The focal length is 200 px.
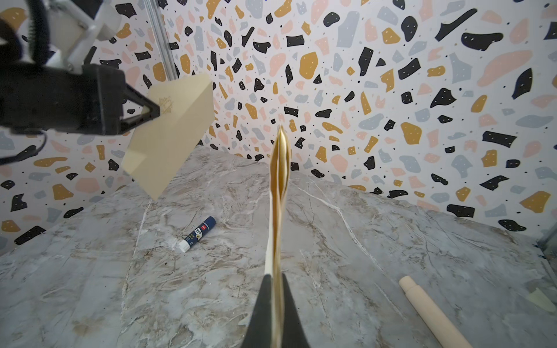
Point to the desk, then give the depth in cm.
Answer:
(331, 241), 47.3 cm

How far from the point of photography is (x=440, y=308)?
0.348 m

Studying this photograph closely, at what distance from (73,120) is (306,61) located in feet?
1.719

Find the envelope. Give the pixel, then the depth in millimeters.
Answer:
[168,132], 314 millimeters

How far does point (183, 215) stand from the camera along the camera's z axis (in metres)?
0.566

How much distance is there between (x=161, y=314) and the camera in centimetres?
36.1

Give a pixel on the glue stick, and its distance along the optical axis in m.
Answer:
(199,233), 0.483 m

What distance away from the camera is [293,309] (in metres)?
0.071

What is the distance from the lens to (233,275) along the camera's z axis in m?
0.414

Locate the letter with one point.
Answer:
(278, 193)

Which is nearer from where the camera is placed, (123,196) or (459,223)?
(459,223)

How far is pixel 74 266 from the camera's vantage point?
17.68 inches

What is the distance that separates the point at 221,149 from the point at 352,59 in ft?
2.048

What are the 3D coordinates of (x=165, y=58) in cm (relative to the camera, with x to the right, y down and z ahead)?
(-43.0, -42.2, 77.5)

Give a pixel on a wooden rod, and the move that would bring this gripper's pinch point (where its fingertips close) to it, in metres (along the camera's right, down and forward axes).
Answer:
(434, 313), offset (0.262, 0.166, 0.224)

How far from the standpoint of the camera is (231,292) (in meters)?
0.386

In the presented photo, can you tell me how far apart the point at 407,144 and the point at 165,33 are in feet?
2.987

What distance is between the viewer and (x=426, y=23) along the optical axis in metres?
0.404

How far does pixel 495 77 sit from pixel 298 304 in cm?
56.9

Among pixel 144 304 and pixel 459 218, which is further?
pixel 459 218

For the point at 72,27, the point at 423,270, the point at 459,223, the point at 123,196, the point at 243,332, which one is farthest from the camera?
the point at 123,196

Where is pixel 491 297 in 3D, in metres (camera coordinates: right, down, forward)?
(0.399, 0.215, 0.358)
